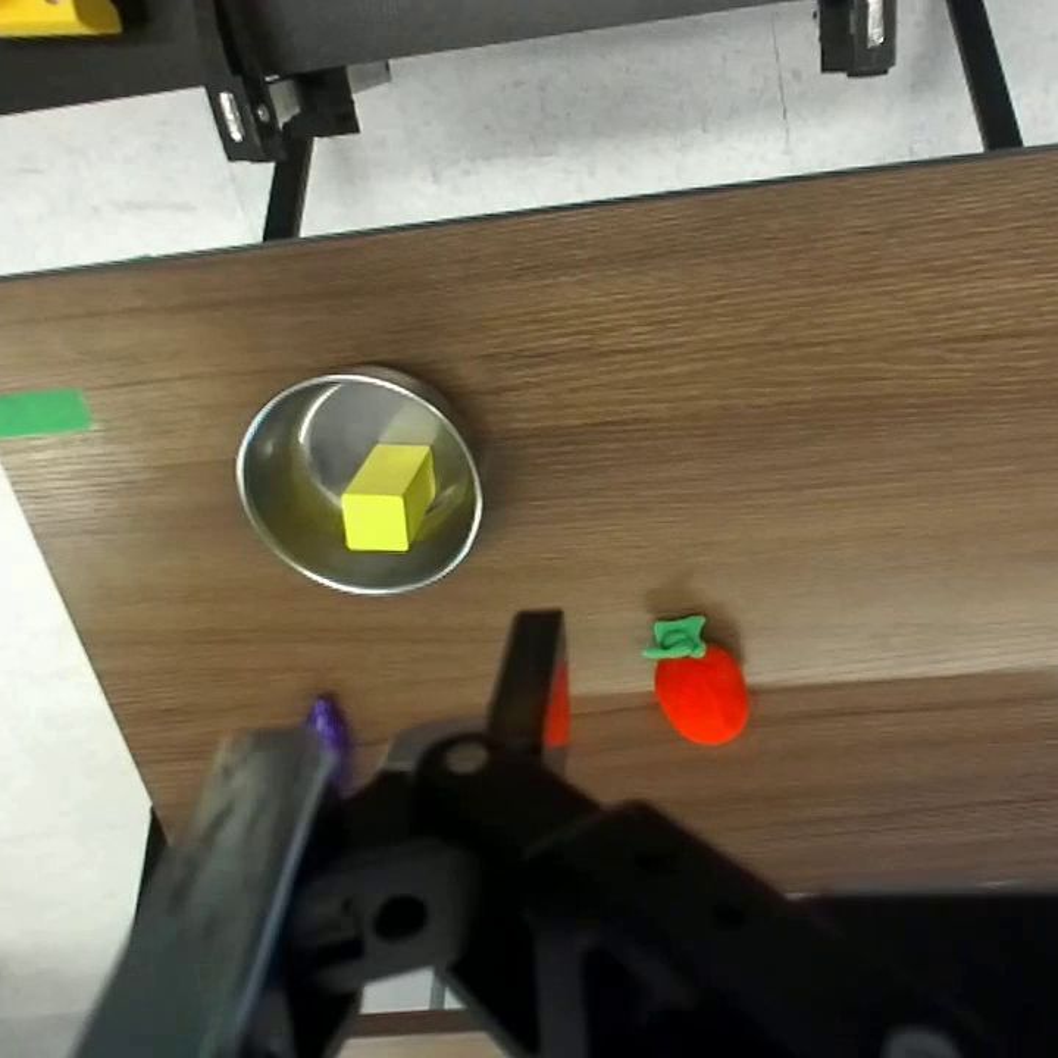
Q1. If the metal bowl at [334, 416] and the yellow block at [393, 487] were each laid flat in a case, which would need the shorter case, the yellow block at [393, 487] or the metal bowl at [334, 416]?
A1. The yellow block

Q2. Which of the metal bowl at [334, 416] or the yellow block at [393, 487] would need the larger backdrop to be photographed in full?
A2. The metal bowl

